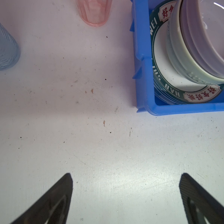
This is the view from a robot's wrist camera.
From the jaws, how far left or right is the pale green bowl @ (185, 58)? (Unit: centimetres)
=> Right by 8.8cm
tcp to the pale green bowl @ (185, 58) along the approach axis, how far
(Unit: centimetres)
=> 13.4cm
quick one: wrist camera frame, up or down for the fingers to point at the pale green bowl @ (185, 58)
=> Up
